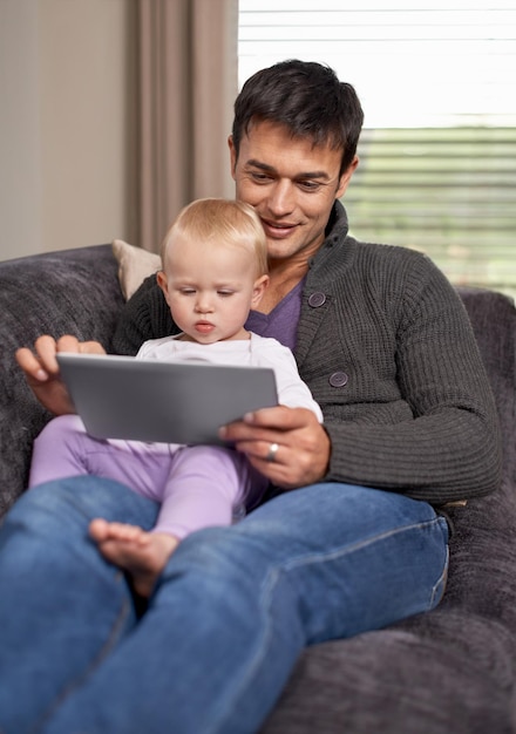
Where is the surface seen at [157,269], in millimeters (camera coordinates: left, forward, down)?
(218, 2201, -213)

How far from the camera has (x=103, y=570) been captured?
48.1 inches

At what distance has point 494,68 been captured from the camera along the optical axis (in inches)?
151

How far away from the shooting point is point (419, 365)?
5.76ft

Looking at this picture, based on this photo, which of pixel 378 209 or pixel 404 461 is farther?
pixel 378 209

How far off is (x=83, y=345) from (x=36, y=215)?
2.28m

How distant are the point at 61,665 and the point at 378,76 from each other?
3.20 metres

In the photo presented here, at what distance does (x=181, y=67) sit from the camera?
3.70 m

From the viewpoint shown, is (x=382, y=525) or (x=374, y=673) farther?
(x=382, y=525)

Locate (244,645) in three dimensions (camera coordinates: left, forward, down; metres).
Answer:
(0.01, 1.08, 0.30)

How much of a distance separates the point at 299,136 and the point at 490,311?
2.14 ft

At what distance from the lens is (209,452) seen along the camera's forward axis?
4.76ft

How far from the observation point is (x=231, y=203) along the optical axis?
1.69 m

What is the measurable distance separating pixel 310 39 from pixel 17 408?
2.54 m

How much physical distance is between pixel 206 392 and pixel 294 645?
1.15ft

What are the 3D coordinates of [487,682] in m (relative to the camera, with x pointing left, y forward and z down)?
(-0.28, 1.24, 0.39)

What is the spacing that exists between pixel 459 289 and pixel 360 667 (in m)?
1.24

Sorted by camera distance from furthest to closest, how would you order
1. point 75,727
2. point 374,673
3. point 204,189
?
point 204,189
point 374,673
point 75,727

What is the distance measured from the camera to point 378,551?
1.43m

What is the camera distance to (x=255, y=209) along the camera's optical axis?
6.15ft

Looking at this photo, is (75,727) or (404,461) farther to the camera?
(404,461)

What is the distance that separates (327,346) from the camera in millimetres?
1799

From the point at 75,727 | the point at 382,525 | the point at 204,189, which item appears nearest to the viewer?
the point at 75,727
